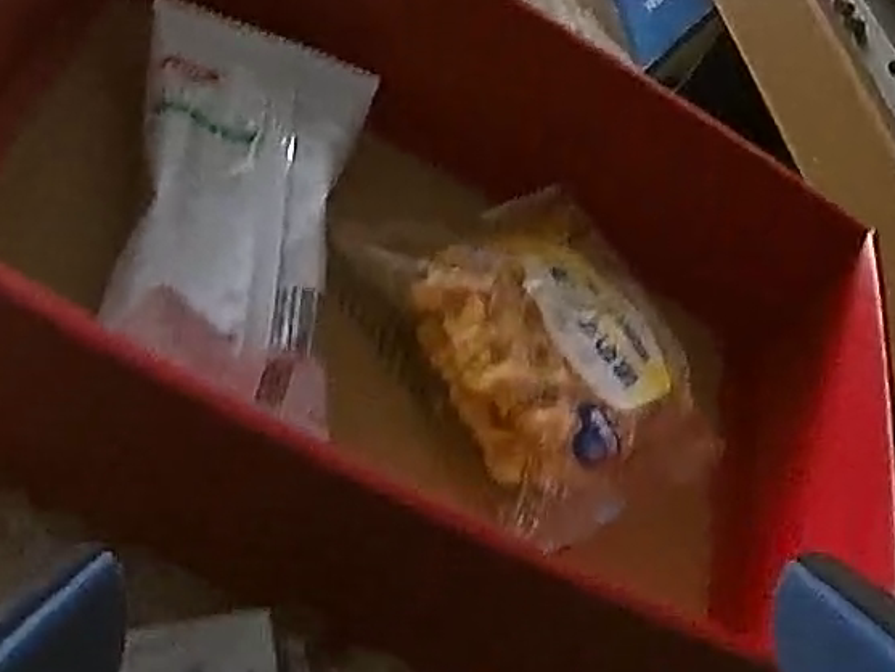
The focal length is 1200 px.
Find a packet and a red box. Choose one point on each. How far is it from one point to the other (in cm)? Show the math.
Packet: at (542, 344), depth ≈ 33.3 cm
Red box: at (7, 142), depth ≈ 31.1 cm
Offset in the image plane ≈ 15.7 cm
Depth offset = 33.3 − 31.1 = 2.2 cm
Total distance = √(offset in the image plane² + depth offset²) = √(15.7² + 2.2²) = 15.9 cm
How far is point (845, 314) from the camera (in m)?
0.385
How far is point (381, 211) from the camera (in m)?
0.376
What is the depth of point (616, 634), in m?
0.262
